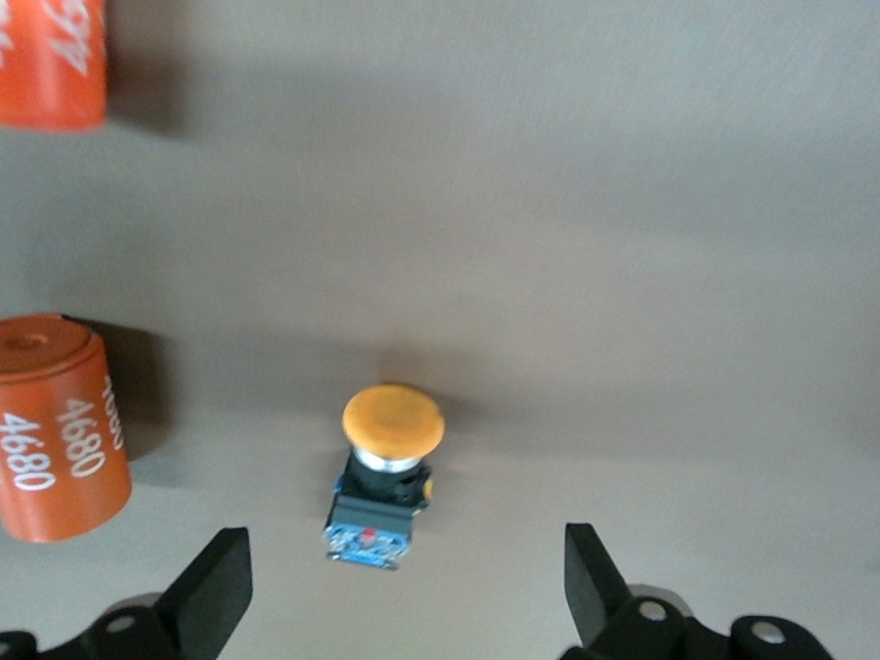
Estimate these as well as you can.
[request] vertical distance from gripper axis to the yellow-capped button near x=389, y=420 (gripper frame)? A rough figure will do.
[reply] 3 cm up
[request] what's the forward distance to the yellow-capped button near x=389, y=420 from the fingertips along the gripper's pointing direction
A rough figure will do.
[reply] 4 cm
[request] Is the yellow-capped button near x=389, y=420 to the gripper's left or to its right?
[reply] left
[request] What's the approach-axis offset to the orange cylinder near x=65, y=480 from the fingertips? A rough figure will do.
[reply] 4 cm
